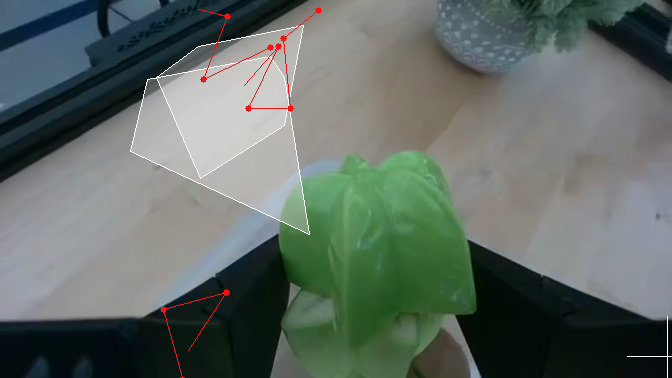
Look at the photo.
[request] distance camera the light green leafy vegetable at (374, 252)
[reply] Close to 7.7 centimetres.
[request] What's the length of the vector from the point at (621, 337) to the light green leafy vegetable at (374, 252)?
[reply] ~4.4 centimetres
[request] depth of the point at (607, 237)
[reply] 24.4 centimetres.
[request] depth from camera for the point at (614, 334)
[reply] Approximately 4.7 centimetres.
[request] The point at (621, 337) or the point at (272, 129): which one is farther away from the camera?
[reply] The point at (272, 129) is further away.
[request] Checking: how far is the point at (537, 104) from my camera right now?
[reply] Depth: 29.0 centimetres.
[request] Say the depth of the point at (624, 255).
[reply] About 24.0 centimetres.
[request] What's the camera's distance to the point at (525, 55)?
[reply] Roughly 25.4 centimetres from the viewpoint.
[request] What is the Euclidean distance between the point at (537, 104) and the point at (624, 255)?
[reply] approx 13.5 centimetres
